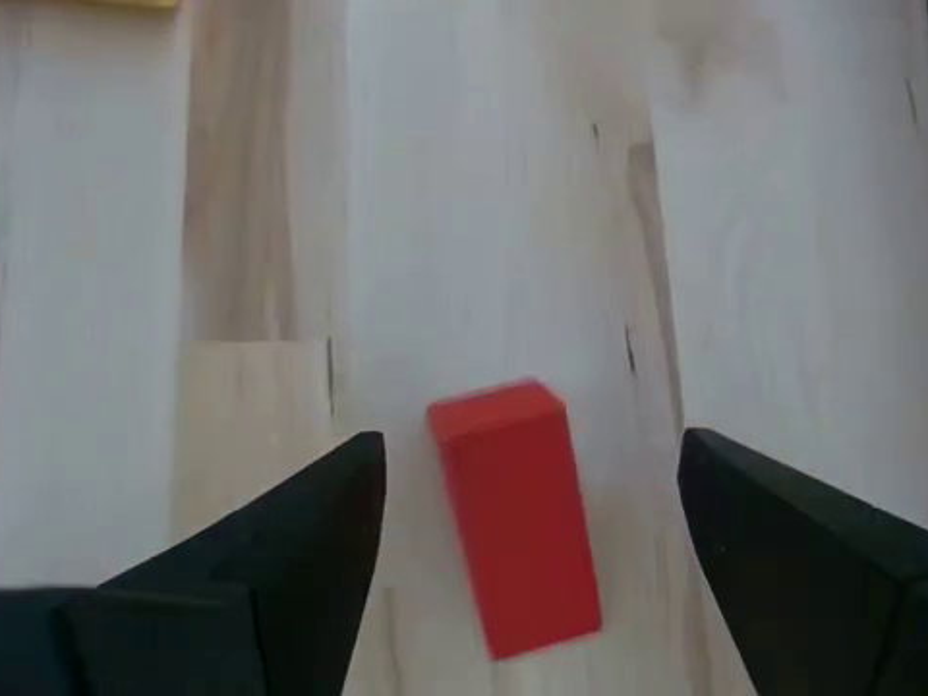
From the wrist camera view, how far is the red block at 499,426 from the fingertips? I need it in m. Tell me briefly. Looks like 0.025 meters.
